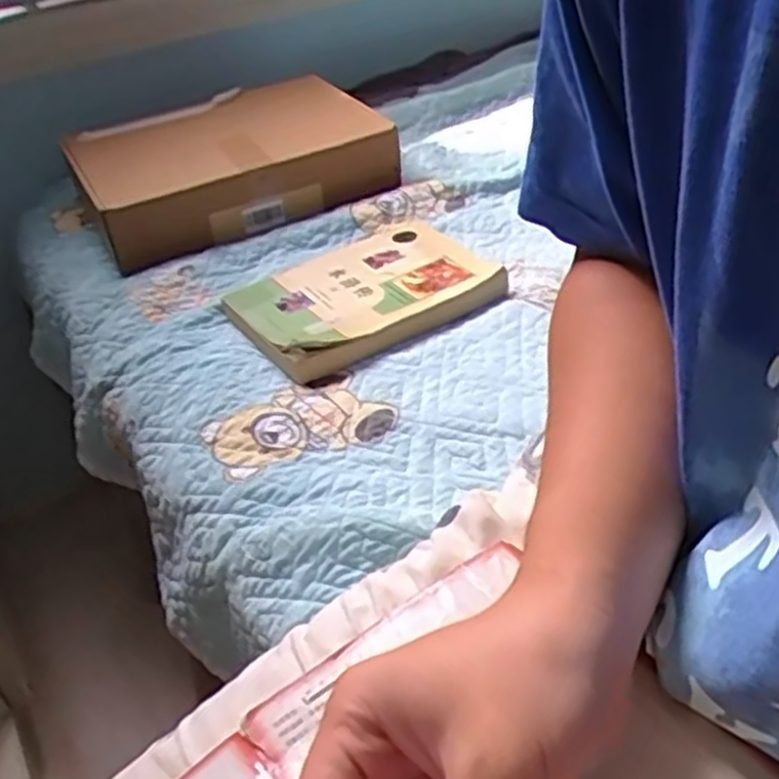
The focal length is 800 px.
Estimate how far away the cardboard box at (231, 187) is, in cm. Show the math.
Edges: (92, 213), (390, 121)
Physical size: about 39.0 cm
Apparent size = sqrt((390 - 92)^2 + (213 - 121)^2) = 312 px
Depth = focal length * physical size / apparent size = 800 * 39.0 / 312 = 100.0 cm
